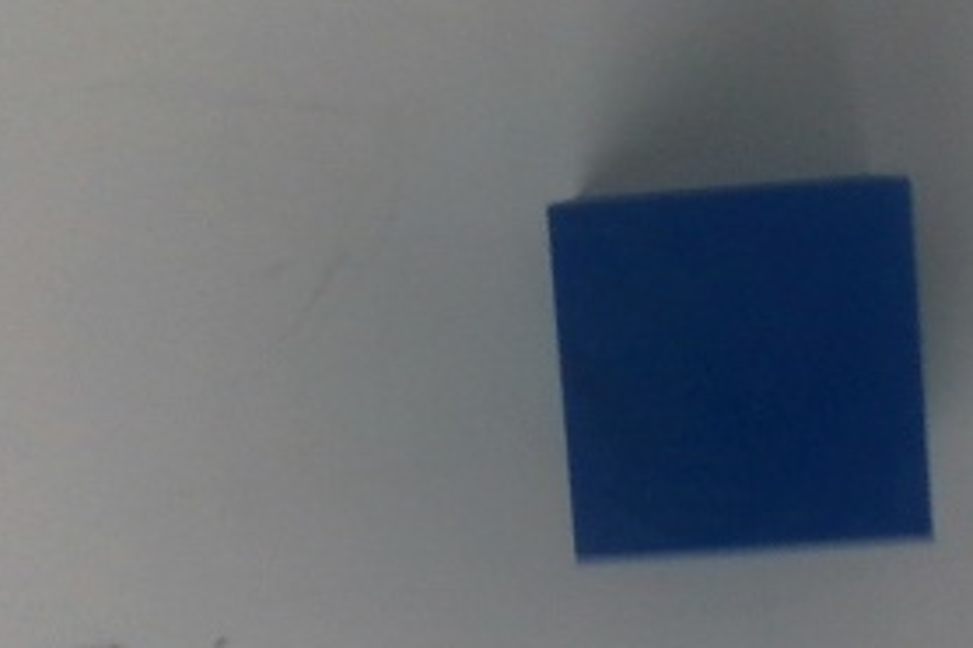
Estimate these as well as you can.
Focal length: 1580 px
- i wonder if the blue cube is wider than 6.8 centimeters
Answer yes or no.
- No
